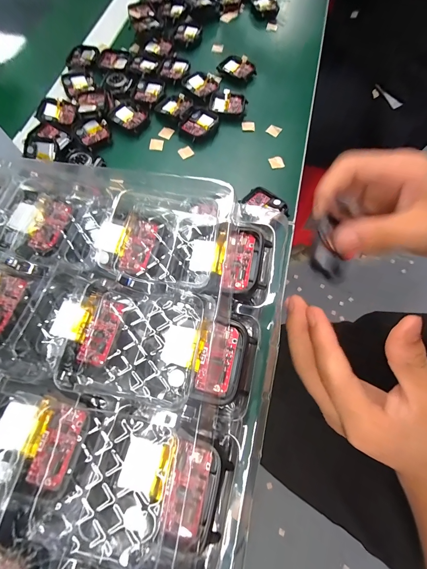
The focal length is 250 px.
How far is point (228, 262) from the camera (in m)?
0.13
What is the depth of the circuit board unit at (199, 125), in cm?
30.1
